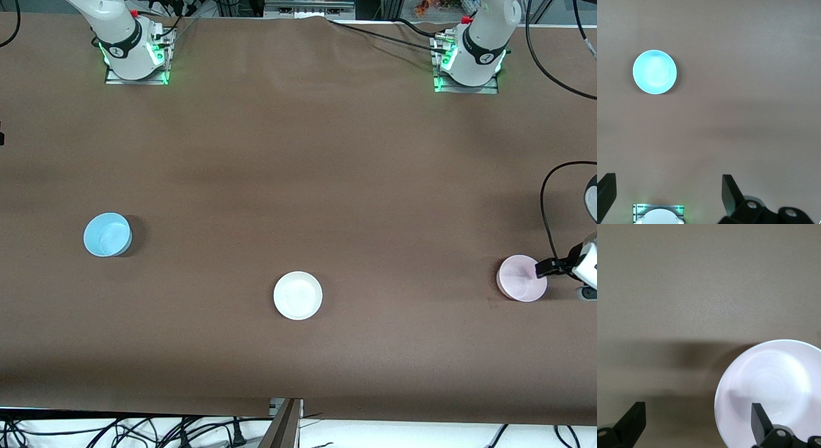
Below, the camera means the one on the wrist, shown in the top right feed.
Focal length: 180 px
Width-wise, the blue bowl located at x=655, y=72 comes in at 12.1 centimeters.
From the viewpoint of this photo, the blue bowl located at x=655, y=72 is 53.4 centimeters away.
